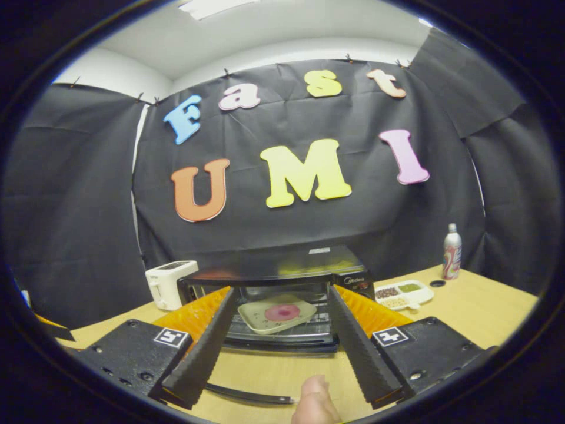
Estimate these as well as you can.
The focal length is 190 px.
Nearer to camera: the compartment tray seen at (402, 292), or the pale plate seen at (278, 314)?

the pale plate

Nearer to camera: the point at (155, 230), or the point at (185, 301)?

the point at (185, 301)

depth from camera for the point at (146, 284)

30.8 inches

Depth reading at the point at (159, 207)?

32.0 inches

